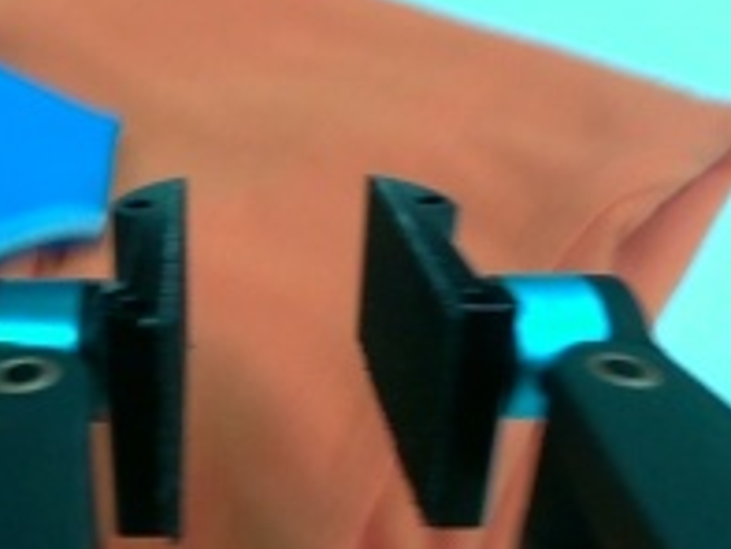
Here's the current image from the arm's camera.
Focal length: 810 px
### depth of pixel (610, 150) relative to pixel (569, 346), how much more
A rough figure will do.
0.14 m behind.

### Compare pixel (179, 361) with pixel (317, 280): which one is closer to the camera?
Pixel (179, 361) is nearer.

### Camera distance of pixel (436, 116)? A rough figure will do.
0.23 m from the camera.

### Checking: how far is pixel (417, 198) from my camera right now? A rough figure will do.
I'd estimate 0.11 m.

### what depth is pixel (313, 220) at
A rough figure will do.
0.21 m.

### Length of the straight line joining pixel (610, 150) and pixel (313, 220)? A rough figure will do.
Somewhere around 0.08 m.

